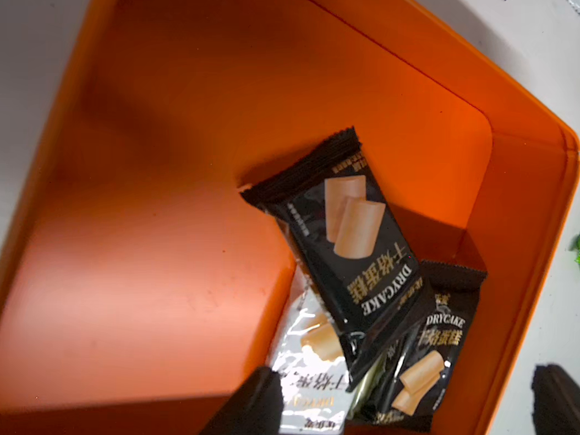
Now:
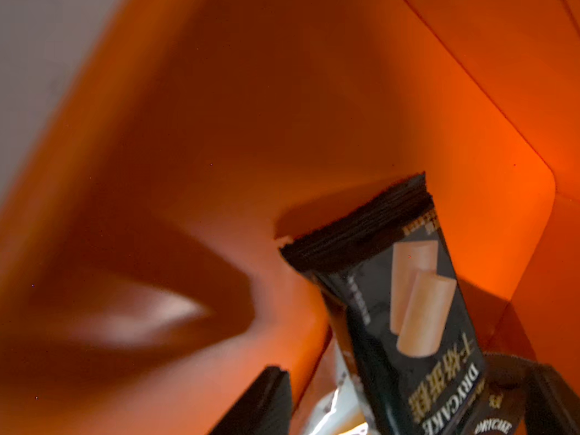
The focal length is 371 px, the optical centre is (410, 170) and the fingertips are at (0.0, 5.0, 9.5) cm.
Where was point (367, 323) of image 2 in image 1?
[307, 235]
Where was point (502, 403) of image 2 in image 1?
[450, 302]
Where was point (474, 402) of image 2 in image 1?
[414, 295]
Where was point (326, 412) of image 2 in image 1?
[299, 310]
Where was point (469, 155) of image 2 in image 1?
[396, 109]
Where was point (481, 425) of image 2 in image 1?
[431, 318]
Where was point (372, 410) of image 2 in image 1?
[321, 297]
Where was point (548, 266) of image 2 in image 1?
[489, 193]
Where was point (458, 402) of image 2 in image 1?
[393, 291]
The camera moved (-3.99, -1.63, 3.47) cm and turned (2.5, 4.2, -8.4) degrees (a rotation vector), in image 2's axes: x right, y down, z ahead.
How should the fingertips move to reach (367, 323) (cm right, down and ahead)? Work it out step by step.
In image 1: (307, 235)
Lens distortion: small
Corrected for the turn = (307, 235) rotated by (-2.5, -4.2, 8.4) degrees = (266, 235)
Parallax in x = 266 - 367 = -101 px
Pixels from centre = 266 - 410 = -144 px
Depth = (focal length * move right - pixels from centre * move ahead) / parallax = (371 * (-3.99) - (-144) * 3.47) / (-101) = (-1480.29 - (-499.68)) / (-101) = -980.61 / (-101) = 9.7 cm
Right of the camera: about -1.1 cm
Down from the camera: about 3.7 cm
Offset = (right, down, depth) - fingertips = (-1.1, 3.7, 9.7) - (0.0, 5.0, 9.5) = (-1.1, -1.3, 0.2) cm
Between the fingers? maybe
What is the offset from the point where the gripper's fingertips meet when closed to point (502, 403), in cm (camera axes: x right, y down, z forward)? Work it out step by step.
In image 1: (450, 302)
Lens distortion: small
Corrected for the turn = (450, 302) rotated by (-2.5, -4.2, 8.4) degrees = (402, 323)
Parallax in x = 402 - 502 = -100 px
Pixels from centre = 402 - 410 = -8 px
Depth = (focal length * move right - pixels from centre * move ahead) / parallax = (371 * (-3.99) - (-8) * 3.47) / (-100) = (-1480.29 - (-27.76)) / (-100) = -1452.53 / (-100) = 14.5 cm
Right of the camera: about 3.6 cm
Down from the camera: about 8.5 cm
Offset = (right, down, depth) - fingertips = (3.6, 8.5, 14.5) - (0.0, 5.0, 9.5) = (3.6, 3.5, 5.0) cm
Between the fingers? no
